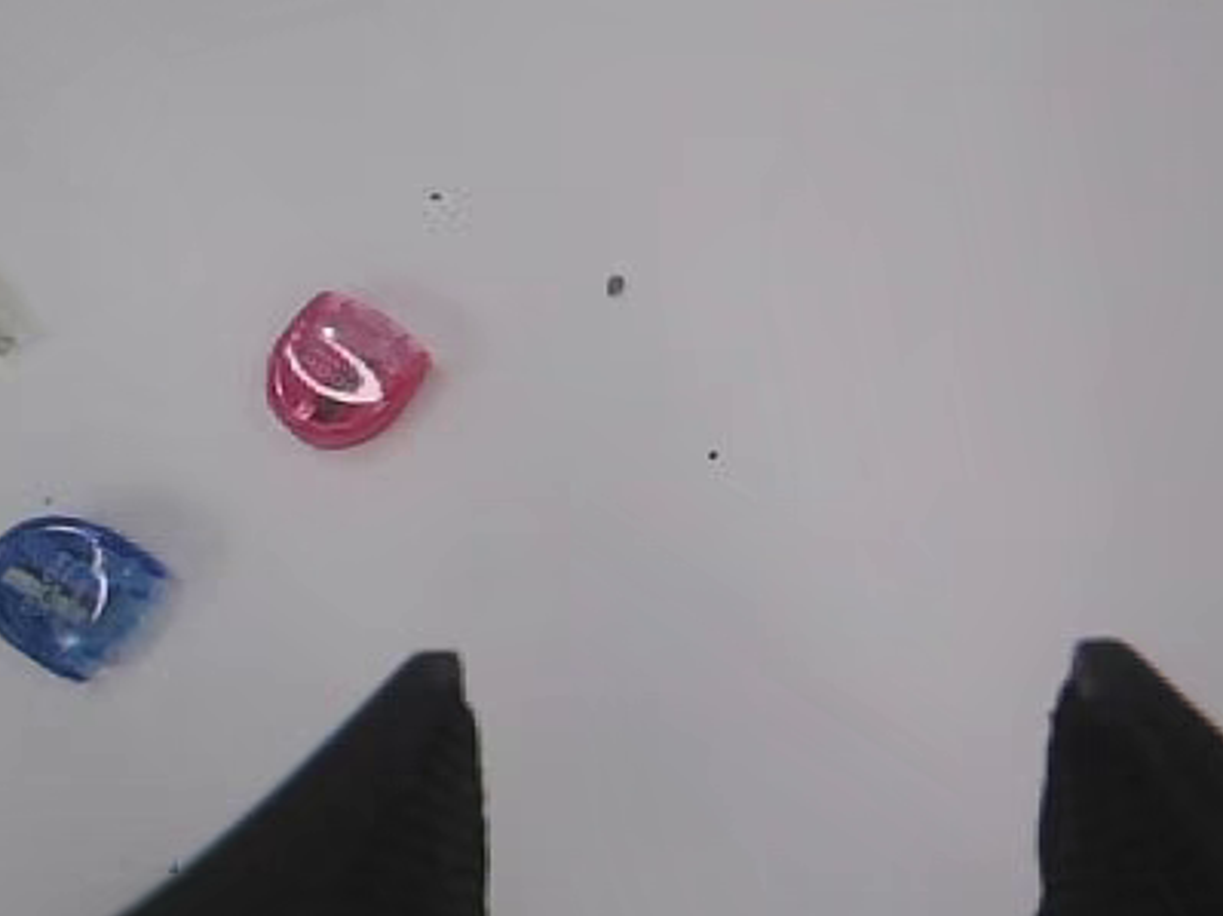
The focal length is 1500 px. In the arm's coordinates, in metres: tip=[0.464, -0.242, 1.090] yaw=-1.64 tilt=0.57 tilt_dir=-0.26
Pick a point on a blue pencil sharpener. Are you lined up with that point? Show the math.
Blue pencil sharpener: at (75, 592)
Going straight down, the gripper lands at: (611, 608)
Error right in the image ≈ -0.139 m
Error up in the image ≈ 0.006 m
Image right, in the arm's axes = (cos(yaw), sin(yaw)) = (cos(-1.64), sin(-1.64)) = (-0.069, -0.998)
Image up, in the arm's axes = (-sin(yaw), cos(yaw)) = (0.998, -0.069)
Move = error right · image right + error up · image up = -0.139 · (-0.069, -0.998) + 0.006 · (0.998, -0.069) = (0.016, 0.138) m
Target = tip + move = (0.464, -0.242) + (0.016, 0.138) = (0.480, -0.104) m
Distance to move = √(0.016² + 0.138²) = 0.139 m
Lined up (within 0.02 m)? 0.139 ≥ 0.02, so no
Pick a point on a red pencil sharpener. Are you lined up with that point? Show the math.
Red pencil sharpener: at (347, 369)
Going straight down, the gripper lands at: (611, 608)
Error right in the image ≈ -0.073 m
Error up in the image ≈ 0.066 m
Image right, in the arm's axes = (cos(yaw), sin(yaw)) = (cos(-1.64), sin(-1.64)) = (-0.069, -0.998)
Image up, in the arm's axes = (-sin(yaw), cos(yaw)) = (0.998, -0.069)
Move = error right · image right + error up · image up = -0.073 · (-0.069, -0.998) + 0.066 · (0.998, -0.069) = (0.071, 0.068) m
Target = tip + move = (0.464, -0.242) + (0.071, 0.068) = (0.535, -0.174) m
Distance to move = √(0.071² + 0.068²) = 0.098 m
Lined up (within 0.02 m)? 0.098 ≥ 0.02, so no
